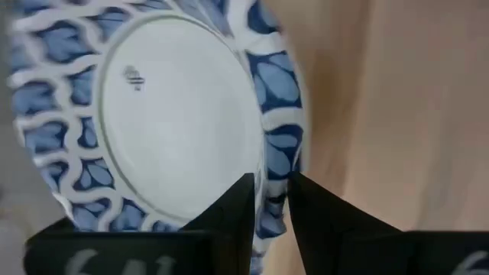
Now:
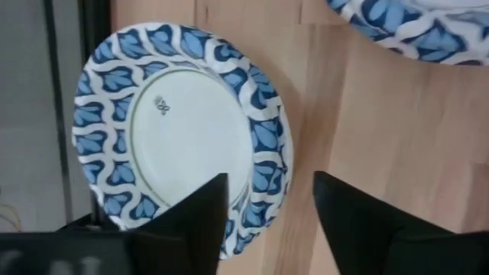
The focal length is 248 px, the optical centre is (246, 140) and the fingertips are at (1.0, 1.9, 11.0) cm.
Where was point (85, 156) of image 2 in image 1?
[40, 157]
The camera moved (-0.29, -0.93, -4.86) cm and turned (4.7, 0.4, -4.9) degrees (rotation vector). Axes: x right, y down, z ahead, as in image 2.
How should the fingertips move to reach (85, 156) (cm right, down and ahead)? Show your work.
In image 1: (40, 157)
Lens distortion: small
With the camera's turn undone = (40, 157) rotated by (-4.7, -0.4, 4.9) degrees = (34, 160)
Parallax in x = 34 - 85 = -51 px
Pixels from centre = 34 - 246 = -212 px
Depth = (focal length * move right - pixels from centre * move ahead) / parallax = (248 * (-0.29) - (-212) * (-4.86)) / (-51) = (-71.92 - 1030.32) / (-51) = -1102.24 / (-51) = 21.6 cm
Right of the camera ~ -14.2 cm
Down from the camera ~ 1.5 cm
From the fingertips = (right, down, depth) - fingertips = (-14.2, 1.5, 21.6) - (1.0, 1.9, 11.0) = (-15.2, -0.4, 10.6) cm
Between the fingers? no
